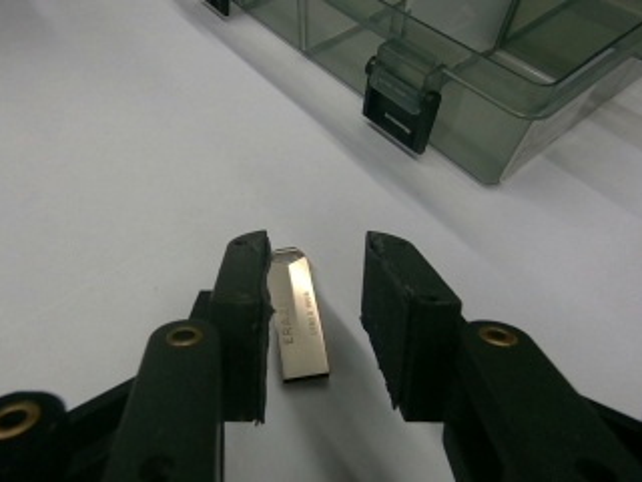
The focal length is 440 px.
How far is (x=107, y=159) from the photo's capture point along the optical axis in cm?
15.3

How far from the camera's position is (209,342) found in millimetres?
64

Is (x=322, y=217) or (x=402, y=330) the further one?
(x=322, y=217)

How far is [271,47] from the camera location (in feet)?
0.624

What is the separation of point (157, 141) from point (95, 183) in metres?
0.027

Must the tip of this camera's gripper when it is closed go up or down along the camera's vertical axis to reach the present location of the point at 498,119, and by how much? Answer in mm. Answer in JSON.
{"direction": "up", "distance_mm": 41}

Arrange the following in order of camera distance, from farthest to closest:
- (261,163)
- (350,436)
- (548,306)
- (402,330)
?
(261,163)
(548,306)
(350,436)
(402,330)

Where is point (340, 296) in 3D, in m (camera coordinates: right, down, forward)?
(0.005, 0.016, 0.125)

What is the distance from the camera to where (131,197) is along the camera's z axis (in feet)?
0.472

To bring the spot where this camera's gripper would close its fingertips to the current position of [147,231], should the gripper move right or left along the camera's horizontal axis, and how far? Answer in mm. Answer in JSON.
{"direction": "left", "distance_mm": 54}

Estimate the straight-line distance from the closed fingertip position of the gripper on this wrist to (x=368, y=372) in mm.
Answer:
31

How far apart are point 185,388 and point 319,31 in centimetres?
14.9

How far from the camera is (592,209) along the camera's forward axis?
0.474 feet

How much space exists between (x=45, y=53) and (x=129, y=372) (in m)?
0.163

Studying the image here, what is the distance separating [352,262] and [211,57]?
0.117 metres

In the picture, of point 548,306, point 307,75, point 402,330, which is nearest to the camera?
point 402,330

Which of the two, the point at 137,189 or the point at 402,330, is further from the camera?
the point at 137,189

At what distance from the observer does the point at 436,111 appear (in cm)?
13.7

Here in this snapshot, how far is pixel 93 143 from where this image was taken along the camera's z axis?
158 mm

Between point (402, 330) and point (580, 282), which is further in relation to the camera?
point (580, 282)

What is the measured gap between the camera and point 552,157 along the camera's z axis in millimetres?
156

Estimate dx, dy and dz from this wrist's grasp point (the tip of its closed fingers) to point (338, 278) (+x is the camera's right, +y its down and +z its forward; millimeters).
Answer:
(7, 5, 16)

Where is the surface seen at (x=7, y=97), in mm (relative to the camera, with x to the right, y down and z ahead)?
(-133, -61, 172)

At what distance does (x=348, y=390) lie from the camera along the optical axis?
112 millimetres

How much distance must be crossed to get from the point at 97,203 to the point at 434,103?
0.114m

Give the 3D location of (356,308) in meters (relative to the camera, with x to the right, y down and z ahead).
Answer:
(0.010, 0.019, 0.124)

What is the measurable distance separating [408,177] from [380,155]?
0.044ft
